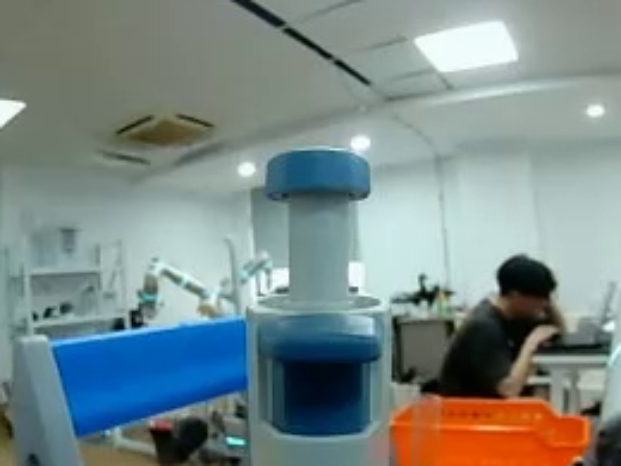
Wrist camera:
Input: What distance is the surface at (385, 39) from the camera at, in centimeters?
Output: 313 cm
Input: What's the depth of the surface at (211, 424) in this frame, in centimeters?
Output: 335 cm
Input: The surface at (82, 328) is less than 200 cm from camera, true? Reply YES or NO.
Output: NO
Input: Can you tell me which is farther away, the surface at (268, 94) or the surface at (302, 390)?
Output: The surface at (268, 94)
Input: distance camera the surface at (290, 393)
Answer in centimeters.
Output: 8 cm
